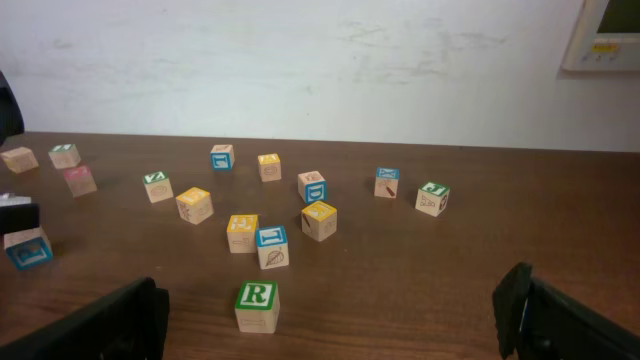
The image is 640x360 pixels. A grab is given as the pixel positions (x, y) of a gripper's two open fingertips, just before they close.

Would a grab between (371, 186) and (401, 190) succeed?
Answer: Yes

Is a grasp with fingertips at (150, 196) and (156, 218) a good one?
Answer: No

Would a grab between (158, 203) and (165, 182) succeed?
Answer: Yes

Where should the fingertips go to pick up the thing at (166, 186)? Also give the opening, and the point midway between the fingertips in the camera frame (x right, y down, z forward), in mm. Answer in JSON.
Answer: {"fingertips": [[136, 199], [181, 188]], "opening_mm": 59, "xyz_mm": [-220, 21, 452]}

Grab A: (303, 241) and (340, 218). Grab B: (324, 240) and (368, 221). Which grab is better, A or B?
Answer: A

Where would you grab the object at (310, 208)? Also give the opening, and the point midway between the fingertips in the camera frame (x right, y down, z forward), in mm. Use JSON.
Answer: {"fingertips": [[298, 214], [344, 241]], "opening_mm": 76, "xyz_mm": [4, 57, 385]}

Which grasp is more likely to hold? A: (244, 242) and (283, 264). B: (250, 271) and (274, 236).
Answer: B

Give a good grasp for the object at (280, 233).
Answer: [[250, 271], [291, 239]]

